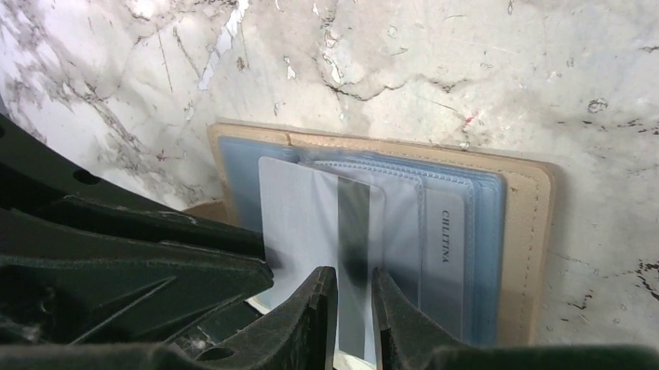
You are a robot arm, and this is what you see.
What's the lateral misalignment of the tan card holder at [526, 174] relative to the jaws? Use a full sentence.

In the left-right direction, the tan card holder at [526, 174] is displaced from the claw by 4.7 cm to the right.

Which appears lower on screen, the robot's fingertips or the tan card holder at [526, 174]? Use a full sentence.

In the photo, the robot's fingertips appear lower than the tan card holder at [526, 174].

